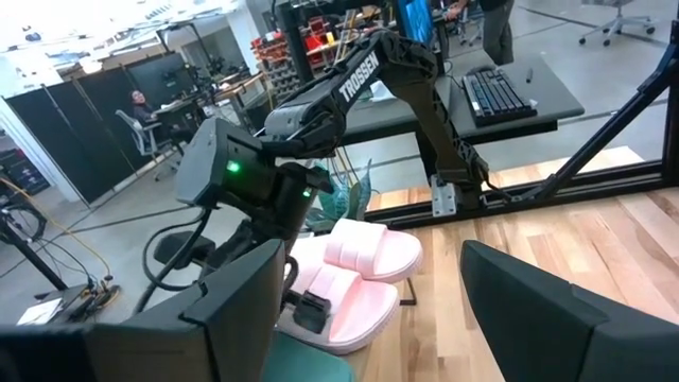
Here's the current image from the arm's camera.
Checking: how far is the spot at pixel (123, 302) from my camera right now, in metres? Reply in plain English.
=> Seen from the camera, the spot at pixel (123, 302) lies at a depth of 2.465 m.
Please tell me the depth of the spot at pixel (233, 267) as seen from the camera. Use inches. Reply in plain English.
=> The z-distance from the camera to the spot at pixel (233, 267) is 3.2 in.
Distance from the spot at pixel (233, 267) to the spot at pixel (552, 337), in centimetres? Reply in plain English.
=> The real-world distance between the spot at pixel (552, 337) and the spot at pixel (233, 267) is approximately 6.9 cm.
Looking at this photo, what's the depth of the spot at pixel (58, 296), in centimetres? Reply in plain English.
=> The spot at pixel (58, 296) lies at roughly 267.2 cm from the camera.
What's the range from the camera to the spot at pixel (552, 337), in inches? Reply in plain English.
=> Measured from the camera, the spot at pixel (552, 337) is 2.6 in away.
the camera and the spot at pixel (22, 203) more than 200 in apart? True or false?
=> false
